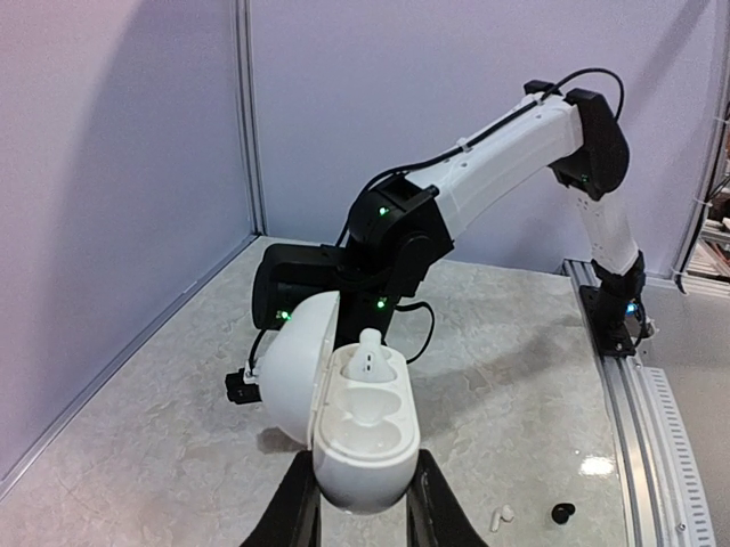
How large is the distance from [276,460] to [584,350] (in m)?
0.481

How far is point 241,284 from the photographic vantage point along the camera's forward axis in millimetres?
714

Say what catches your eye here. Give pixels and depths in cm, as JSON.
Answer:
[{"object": "case", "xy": [362, 439], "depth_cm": 7.6}]

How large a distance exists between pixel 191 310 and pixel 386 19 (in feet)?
2.164

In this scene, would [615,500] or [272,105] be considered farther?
[272,105]

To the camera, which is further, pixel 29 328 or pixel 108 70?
pixel 108 70

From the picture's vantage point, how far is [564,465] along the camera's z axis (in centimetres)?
37.0

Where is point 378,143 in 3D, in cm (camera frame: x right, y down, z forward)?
(3.4, -26.2, 78.3)

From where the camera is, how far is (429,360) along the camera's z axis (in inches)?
21.22

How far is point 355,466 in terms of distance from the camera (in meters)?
0.070

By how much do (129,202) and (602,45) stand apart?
2.904 feet

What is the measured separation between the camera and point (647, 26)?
49.9 cm

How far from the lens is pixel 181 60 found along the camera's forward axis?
22.95 inches

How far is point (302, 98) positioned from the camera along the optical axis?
77.8 centimetres

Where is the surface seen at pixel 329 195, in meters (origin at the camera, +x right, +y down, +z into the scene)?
(-0.075, -0.167, 0.876)

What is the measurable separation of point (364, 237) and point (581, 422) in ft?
1.233

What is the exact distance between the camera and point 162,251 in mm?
634
